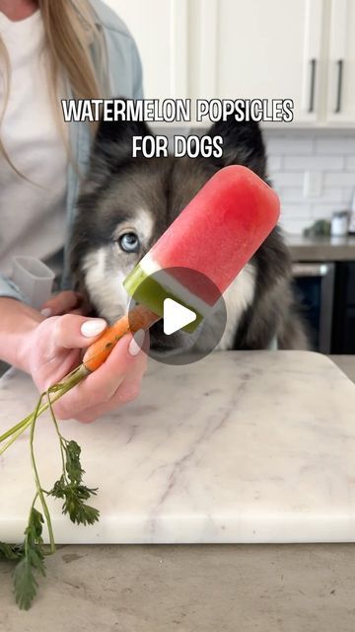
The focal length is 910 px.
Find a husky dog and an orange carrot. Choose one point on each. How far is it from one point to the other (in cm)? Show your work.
Husky dog: at (148, 213), depth ≈ 110.3 cm
Orange carrot: at (115, 335), depth ≈ 62.5 cm
Offset in the image plane ≈ 13.7 cm
Depth offset = 110.3 − 62.5 = 47.8 cm
Total distance = √(offset in the image plane² + depth offset²) = √(13.7² + 47.8²) = 49.7 cm
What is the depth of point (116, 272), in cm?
110.8
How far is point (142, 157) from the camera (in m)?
1.160
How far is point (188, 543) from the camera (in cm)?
57.0
